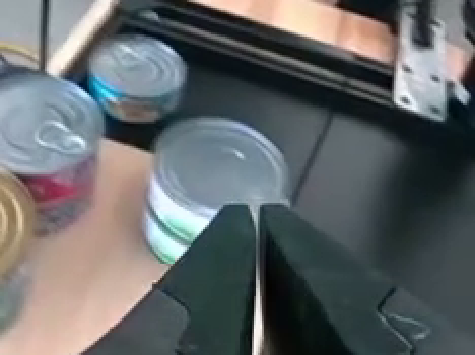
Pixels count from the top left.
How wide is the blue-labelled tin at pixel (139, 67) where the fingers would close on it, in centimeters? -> 8.4 centimeters
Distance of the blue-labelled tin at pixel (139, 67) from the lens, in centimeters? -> 58.9 centimeters
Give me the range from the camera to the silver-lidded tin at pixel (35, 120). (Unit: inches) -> 16.1 inches
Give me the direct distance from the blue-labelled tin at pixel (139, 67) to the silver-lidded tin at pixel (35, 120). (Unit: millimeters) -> 192 millimeters
